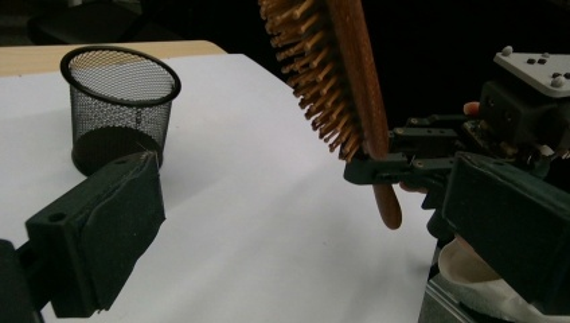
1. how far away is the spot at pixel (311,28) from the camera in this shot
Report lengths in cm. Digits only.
13.1
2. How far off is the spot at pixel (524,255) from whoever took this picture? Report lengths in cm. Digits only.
6.7
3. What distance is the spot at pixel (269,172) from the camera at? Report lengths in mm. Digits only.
380
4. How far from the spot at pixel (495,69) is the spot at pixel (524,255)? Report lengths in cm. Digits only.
90.6
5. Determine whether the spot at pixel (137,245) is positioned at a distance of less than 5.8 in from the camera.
yep
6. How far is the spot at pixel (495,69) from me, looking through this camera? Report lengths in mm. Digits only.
771
